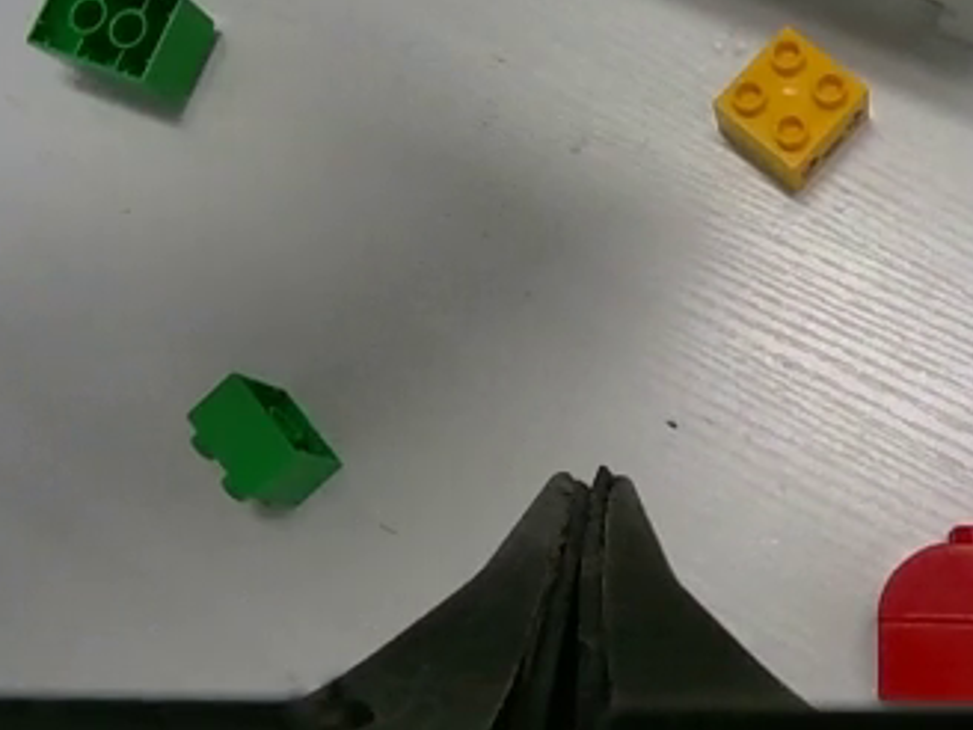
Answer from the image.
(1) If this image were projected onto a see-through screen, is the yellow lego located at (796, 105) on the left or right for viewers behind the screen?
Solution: Left
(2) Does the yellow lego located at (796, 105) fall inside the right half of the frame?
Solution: Yes
